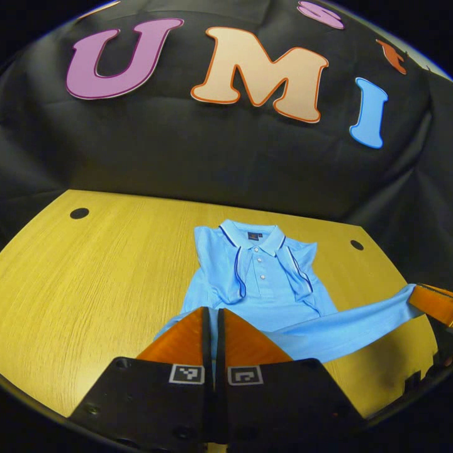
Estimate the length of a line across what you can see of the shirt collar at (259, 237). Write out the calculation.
Actual span ≈ 15.8 cm
Edges: (219, 227), (283, 243)
Span in pixels = sqrt((283 - 219)^2 + (243 - 227)^2) = 66 px
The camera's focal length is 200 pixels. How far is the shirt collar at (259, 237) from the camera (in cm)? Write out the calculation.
Depth = focal length * actual span / span in pixels = 200 * 15.8 / 66 = 47.9 cm
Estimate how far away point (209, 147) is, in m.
0.46
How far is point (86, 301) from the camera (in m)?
0.25
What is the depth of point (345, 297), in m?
0.34
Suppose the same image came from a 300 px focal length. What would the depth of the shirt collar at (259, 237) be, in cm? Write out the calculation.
Depth = focal length * actual span / span in pixels = 300 * 15.8 / 66 = 71.8 cm
